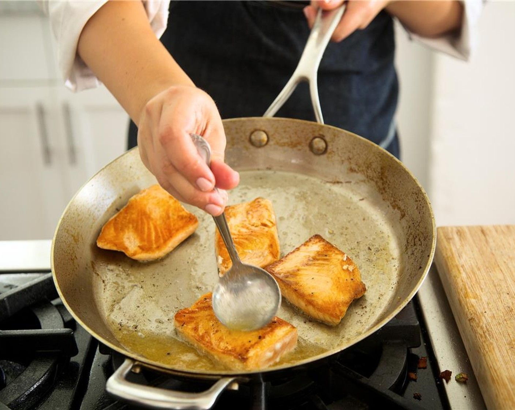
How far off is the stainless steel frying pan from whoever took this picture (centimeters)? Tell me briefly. 79.8 centimeters, roughly.
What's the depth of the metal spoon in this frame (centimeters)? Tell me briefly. Depth: 67.5 centimeters.
